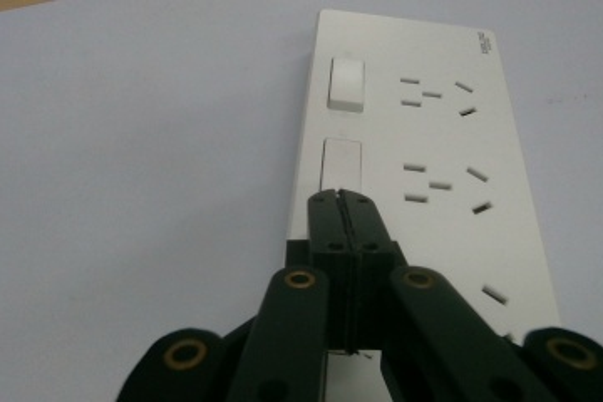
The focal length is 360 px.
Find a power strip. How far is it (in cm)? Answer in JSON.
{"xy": [411, 141], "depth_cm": 13.8}
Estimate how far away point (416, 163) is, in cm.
13.3
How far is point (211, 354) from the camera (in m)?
0.056
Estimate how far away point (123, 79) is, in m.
0.176
